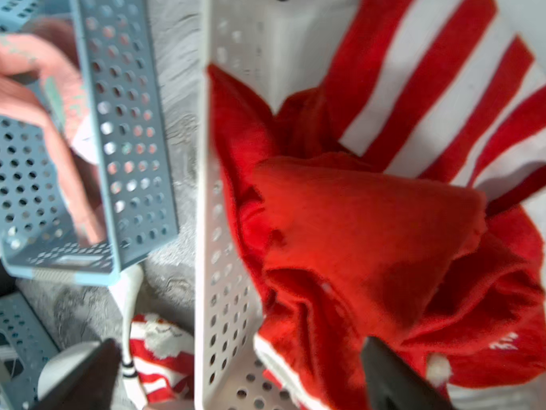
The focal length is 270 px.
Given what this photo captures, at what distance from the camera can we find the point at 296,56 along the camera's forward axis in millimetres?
204

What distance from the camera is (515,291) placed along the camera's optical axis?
0.387 ft

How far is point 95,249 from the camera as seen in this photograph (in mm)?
283

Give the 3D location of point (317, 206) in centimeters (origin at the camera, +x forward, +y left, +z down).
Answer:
(11.7, -1.8, 0.1)

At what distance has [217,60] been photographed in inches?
5.96

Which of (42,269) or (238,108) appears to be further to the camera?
(42,269)

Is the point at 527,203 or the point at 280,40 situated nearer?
the point at 527,203

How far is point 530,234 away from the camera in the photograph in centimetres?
13.9

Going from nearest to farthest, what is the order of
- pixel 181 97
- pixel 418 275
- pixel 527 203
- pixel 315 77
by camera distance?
1. pixel 418 275
2. pixel 527 203
3. pixel 315 77
4. pixel 181 97

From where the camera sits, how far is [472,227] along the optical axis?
0.101 metres

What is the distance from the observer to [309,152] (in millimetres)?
148

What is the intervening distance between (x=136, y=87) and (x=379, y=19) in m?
0.202

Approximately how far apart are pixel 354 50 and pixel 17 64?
29.4cm

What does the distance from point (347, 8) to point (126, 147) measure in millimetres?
193

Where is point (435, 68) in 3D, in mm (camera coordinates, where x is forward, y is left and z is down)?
(117, -66, -52)

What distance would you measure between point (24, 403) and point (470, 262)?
0.541 meters

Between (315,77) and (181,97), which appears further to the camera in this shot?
(181,97)

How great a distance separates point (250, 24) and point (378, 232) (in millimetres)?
150

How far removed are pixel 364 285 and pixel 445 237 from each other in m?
0.034

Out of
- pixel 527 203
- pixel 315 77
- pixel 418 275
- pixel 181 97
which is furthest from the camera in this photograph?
pixel 181 97

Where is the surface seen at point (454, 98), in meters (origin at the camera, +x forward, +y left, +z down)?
(0.119, -0.074, -0.041)

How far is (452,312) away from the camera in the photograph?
11.5 cm

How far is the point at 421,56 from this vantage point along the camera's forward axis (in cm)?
11.8
